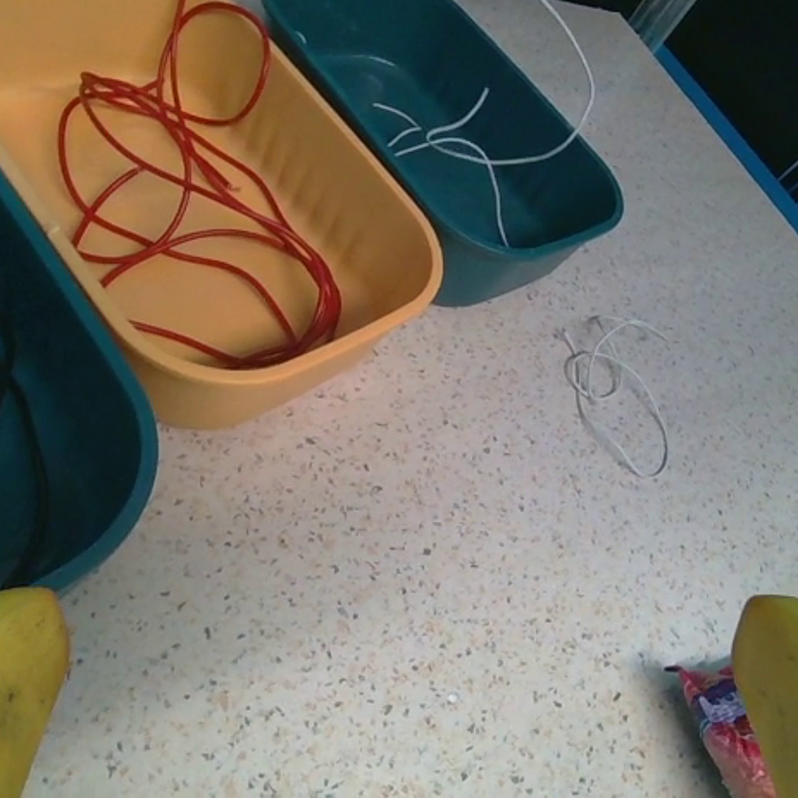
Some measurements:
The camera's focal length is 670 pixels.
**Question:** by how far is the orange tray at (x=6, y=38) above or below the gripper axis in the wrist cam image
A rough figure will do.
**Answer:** It's 0.08 m up.

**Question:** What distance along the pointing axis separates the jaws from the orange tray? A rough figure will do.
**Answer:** 0.29 m in the pointing direction.

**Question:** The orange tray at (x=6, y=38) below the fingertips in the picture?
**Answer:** No.

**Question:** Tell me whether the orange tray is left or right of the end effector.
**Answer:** Easy: left.

